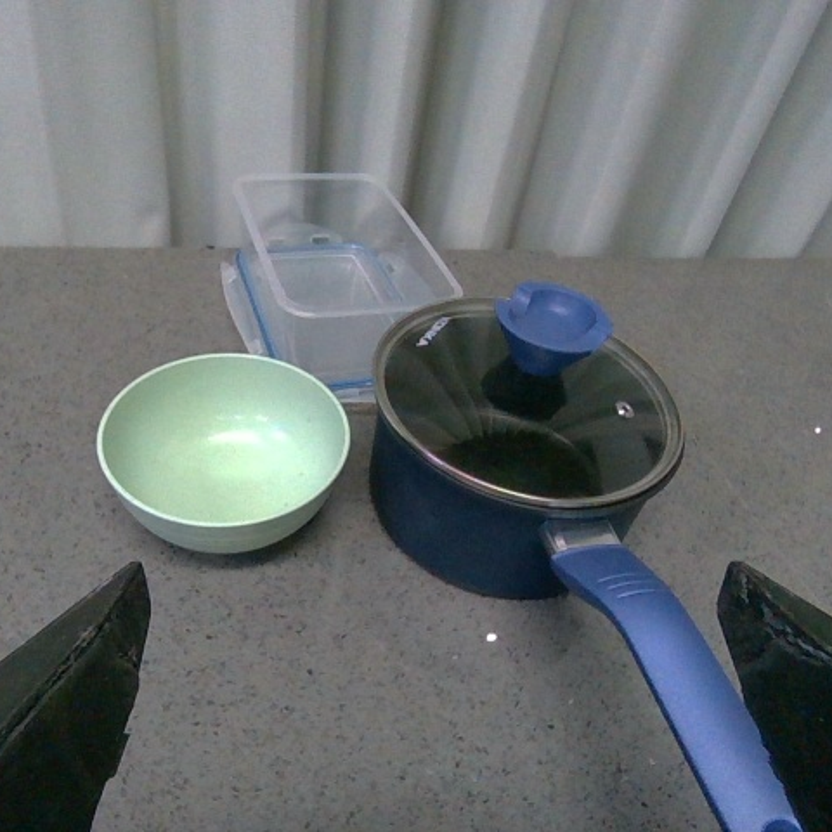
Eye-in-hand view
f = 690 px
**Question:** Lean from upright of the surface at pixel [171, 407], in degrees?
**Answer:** 24°

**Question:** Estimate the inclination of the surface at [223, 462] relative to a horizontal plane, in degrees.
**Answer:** 16°

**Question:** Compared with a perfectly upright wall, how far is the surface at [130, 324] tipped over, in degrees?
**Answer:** 90°

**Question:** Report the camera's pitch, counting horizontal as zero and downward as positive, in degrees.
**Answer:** 39°

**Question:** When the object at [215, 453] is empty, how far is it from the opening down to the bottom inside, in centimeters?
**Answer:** 5.2 cm

